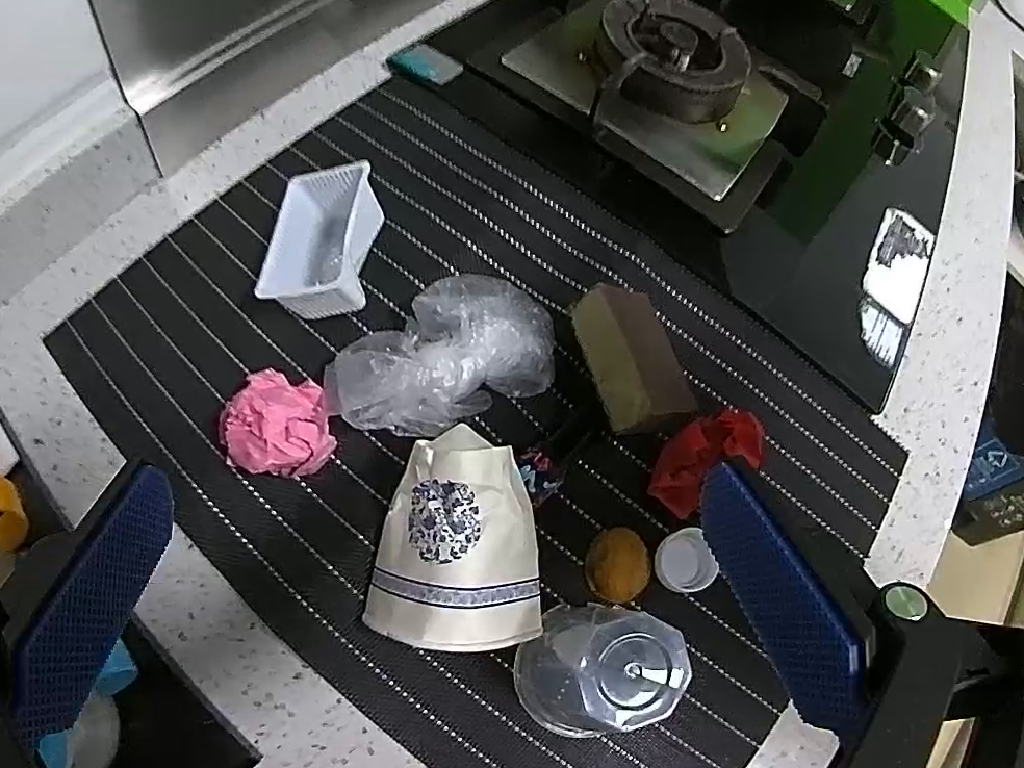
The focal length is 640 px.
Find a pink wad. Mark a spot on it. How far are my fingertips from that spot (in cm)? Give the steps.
Where the fingertips would meet: at (436, 456), depth ≈ 13.1 cm
Pink wad: at (272, 423), depth ≈ 26.8 cm
Ahead = object depth − fingertip depth = 26.8 − 13.1 = 13.7 cm
Right of the fingertips ≈ -7.2 cm
Down from the fingertips ≈ 2.3 cm
Total distance = √(ahead² + right² + down²) = √(13.7² + (-7.2)² + 2.3²) = 15.6 cm
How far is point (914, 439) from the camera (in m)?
0.314
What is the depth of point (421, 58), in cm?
44.9
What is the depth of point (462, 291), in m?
0.314
